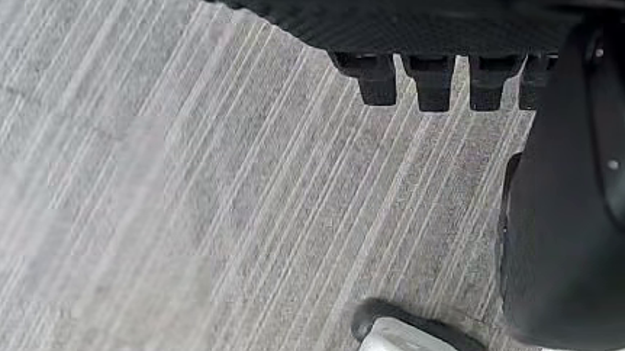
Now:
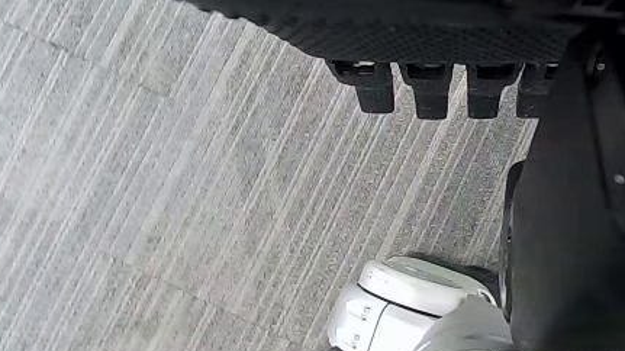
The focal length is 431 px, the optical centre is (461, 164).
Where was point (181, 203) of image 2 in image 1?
[132, 252]
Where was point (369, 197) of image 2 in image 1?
[326, 242]
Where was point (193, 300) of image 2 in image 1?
out of view
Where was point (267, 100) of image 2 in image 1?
[223, 143]
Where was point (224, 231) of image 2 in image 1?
[174, 280]
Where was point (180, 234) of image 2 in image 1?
[129, 284]
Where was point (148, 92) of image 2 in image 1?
[103, 136]
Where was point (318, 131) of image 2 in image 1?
[275, 173]
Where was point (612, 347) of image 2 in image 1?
on the gripper
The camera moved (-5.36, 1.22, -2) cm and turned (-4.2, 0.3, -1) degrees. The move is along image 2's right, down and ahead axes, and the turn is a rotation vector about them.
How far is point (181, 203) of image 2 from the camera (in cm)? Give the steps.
Match in image 1: (132, 252)
Lens distortion: small
Without the rotation = (132, 252) rotated by (4.2, -0.3, 1) degrees = (131, 214)
Shift in x = 131 - 181 = -50 px
Pixels from centre = 131 - 461 = -330 px
Depth = (focal length × move right - pixels from centre × move ahead) / shift = (431 × (-5.36) - (-330) × (-2)) / (-50) = (-2310.16 - 660) / (-50) = -2970.16 / (-50) = 59.4 cm
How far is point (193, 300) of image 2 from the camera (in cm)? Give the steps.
Match in image 1: out of view, so can't triangulate
Estimated depth ≈ 58.4 cm
